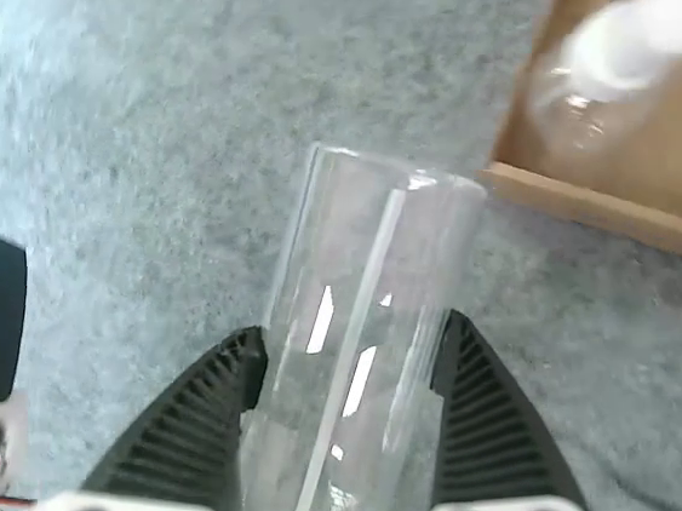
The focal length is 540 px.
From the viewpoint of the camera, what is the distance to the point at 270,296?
0.969 ft

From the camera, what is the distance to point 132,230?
0.324m

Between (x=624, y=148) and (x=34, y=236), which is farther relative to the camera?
(x=34, y=236)

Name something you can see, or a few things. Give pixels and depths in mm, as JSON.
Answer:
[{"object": "box", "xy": [600, 205], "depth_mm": 205}]

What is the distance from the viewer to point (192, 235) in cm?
31.3

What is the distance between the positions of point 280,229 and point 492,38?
0.488 ft

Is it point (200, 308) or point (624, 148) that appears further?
point (200, 308)

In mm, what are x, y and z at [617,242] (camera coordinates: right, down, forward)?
(125, -6, 242)

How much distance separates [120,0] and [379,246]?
0.306 meters

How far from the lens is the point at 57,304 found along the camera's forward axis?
334mm

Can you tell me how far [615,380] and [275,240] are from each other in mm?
180

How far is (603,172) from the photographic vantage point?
24.5cm

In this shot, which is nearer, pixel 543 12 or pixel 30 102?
pixel 543 12

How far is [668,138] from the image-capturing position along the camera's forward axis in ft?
0.780

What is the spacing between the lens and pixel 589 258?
0.805 feet

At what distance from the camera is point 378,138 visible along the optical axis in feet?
0.942

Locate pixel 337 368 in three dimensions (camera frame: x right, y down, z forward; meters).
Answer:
(-0.001, 0.028, 0.133)

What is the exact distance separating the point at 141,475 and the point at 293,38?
0.893ft
